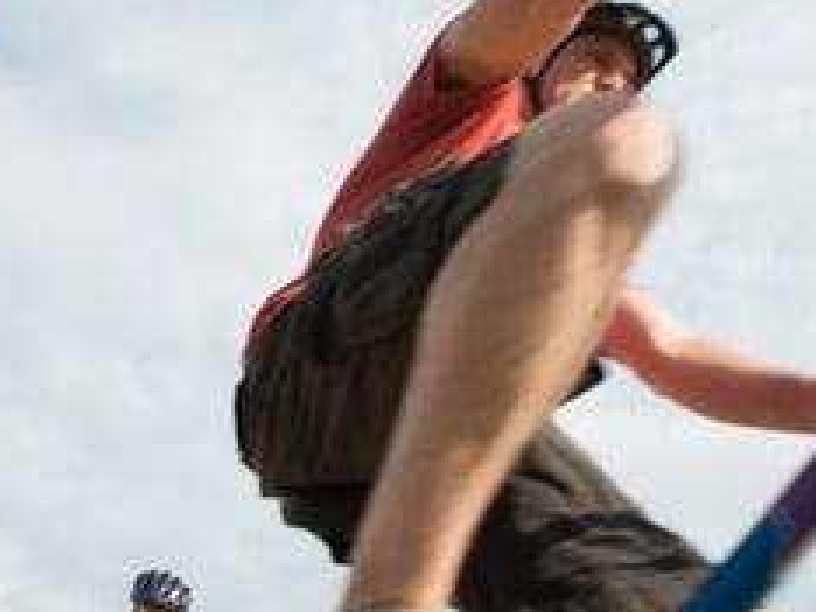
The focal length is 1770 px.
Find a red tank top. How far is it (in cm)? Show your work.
Pixel: (408, 159)
Edge pixels: (246, 340), (520, 82)
Size in pixels = sqrt((520 - 246)^2 + (340 - 82)^2) = 376 px
Actual size ≈ 39.3 cm
Distance from the camera = focal length * actual size / size in pixels = 1770 * 39.3 / 376 = 185.0 cm
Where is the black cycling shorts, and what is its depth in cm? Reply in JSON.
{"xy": [551, 501], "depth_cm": 175.6}
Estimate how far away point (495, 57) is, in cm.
174.4
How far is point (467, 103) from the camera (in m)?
1.82
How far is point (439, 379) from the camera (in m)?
1.44
